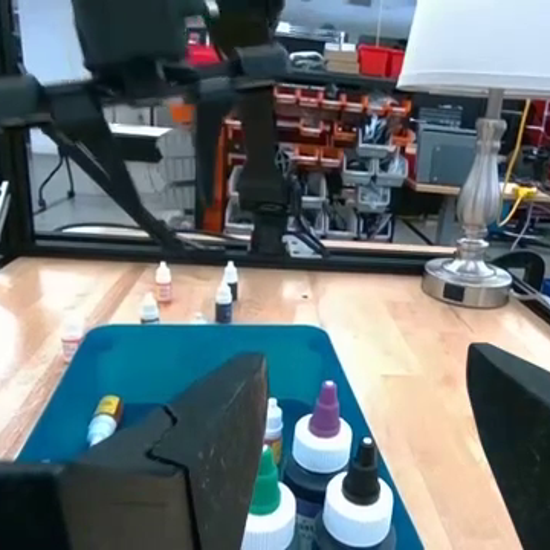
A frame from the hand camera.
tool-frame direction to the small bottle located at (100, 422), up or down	down
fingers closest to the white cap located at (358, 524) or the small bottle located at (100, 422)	the white cap
